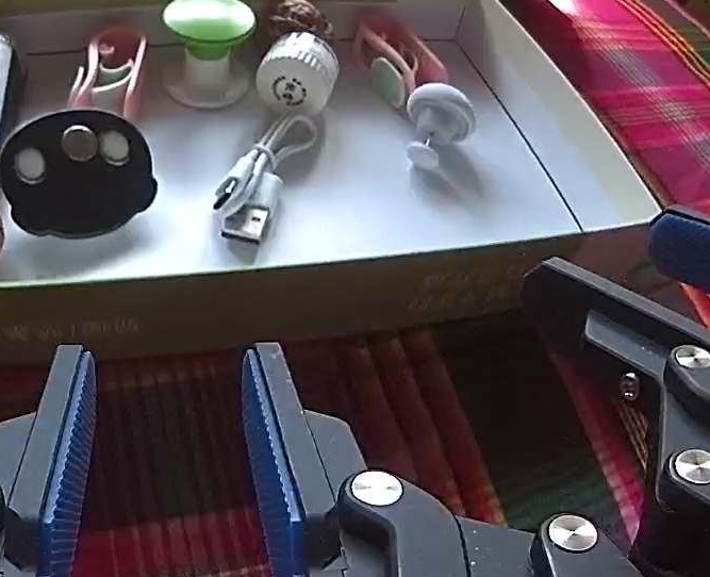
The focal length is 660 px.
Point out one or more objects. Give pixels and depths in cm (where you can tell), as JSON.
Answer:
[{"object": "shallow box", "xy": [200, 315], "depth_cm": 15.1}, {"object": "white cable", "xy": [259, 187]}, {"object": "little white mushroom knob", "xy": [440, 118], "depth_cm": 22.6}]

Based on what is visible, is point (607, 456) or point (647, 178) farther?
point (647, 178)

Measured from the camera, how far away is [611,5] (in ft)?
1.233

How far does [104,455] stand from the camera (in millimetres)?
147

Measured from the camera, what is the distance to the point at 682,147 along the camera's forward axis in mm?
288

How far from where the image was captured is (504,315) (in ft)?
0.661

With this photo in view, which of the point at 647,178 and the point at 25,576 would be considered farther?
the point at 647,178

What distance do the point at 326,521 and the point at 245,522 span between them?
7.3 centimetres

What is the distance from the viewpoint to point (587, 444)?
7.14 inches

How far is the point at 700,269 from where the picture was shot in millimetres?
154

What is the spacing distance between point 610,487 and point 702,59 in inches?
12.07

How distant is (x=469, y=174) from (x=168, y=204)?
0.108 meters

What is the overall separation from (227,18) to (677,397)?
18.7cm

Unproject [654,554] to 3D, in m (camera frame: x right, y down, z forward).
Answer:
(0.043, 0.037, 0.079)

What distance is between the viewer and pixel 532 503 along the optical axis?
0.167 m

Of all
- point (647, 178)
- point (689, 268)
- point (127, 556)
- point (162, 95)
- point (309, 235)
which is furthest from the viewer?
point (647, 178)

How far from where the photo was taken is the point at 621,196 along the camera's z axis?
208mm

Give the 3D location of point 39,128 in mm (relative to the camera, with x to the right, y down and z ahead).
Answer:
(-91, -46, 171)
